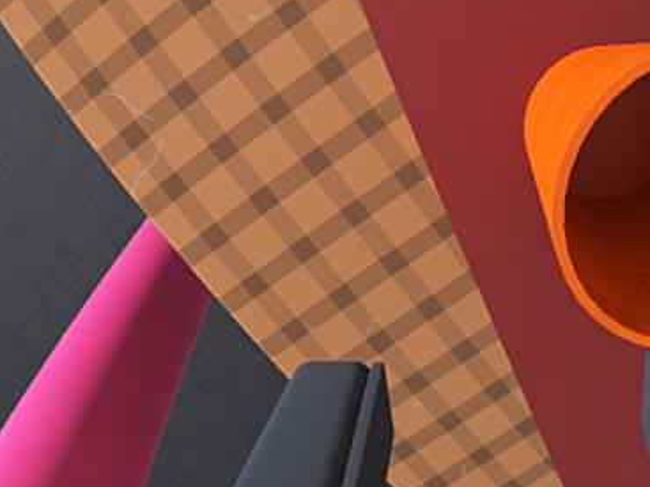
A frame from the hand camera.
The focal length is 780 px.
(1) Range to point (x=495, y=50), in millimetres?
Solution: I'd say 276 mm.
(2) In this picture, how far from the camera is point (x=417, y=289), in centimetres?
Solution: 31.1 cm or so.
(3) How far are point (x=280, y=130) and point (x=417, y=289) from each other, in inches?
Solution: I'd say 3.3 in.
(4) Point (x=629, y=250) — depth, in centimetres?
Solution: Close to 25.3 cm.
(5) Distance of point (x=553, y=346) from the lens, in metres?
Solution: It's 0.319 m away.
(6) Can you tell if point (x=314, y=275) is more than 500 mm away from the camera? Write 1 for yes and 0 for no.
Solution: 0
